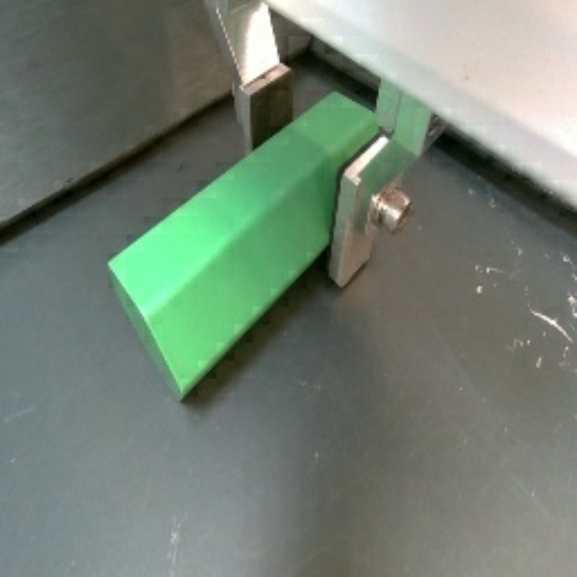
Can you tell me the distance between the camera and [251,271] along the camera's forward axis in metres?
0.12

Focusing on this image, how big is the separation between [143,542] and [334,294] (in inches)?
3.49

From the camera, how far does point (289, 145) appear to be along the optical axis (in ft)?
0.44

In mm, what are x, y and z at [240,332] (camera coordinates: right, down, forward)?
(-14, 11, 121)

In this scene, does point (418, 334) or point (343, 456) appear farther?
point (418, 334)

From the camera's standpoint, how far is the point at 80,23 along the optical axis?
16.5cm

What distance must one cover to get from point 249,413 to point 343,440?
1.22 inches

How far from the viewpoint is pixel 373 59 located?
2.89 inches

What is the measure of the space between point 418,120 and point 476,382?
6.7 cm

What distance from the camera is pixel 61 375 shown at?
0.410ft

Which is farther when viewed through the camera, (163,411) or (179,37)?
(179,37)

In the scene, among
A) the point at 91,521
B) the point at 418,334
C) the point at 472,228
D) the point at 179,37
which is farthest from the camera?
the point at 179,37

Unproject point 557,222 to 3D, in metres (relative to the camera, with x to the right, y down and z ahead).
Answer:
(0.120, -0.023, 0.152)

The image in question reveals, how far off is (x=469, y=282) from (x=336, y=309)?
2.12 inches

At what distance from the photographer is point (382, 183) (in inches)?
4.70

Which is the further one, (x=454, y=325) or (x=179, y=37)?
(x=179, y=37)

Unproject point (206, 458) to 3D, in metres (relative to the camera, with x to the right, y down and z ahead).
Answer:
(-0.023, 0.039, 0.109)

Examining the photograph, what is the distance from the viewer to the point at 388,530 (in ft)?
0.32

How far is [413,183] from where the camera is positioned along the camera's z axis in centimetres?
16.9

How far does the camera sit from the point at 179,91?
18.7cm

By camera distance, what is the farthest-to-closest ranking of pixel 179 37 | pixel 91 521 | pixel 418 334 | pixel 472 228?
pixel 179 37, pixel 472 228, pixel 418 334, pixel 91 521

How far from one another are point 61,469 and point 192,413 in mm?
41
